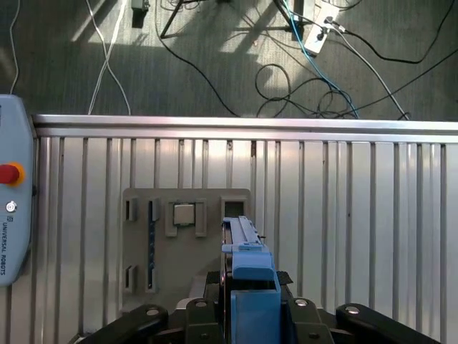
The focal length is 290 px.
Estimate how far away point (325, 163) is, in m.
0.477
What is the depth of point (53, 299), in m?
0.463
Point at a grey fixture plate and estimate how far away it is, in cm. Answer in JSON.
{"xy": [186, 276], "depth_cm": 45.6}
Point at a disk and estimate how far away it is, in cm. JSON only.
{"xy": [247, 276], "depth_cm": 12.2}
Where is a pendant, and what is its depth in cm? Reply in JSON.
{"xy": [11, 214], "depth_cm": 43.2}
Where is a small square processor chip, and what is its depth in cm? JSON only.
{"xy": [184, 213], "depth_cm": 45.1}
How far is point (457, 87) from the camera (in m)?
1.336
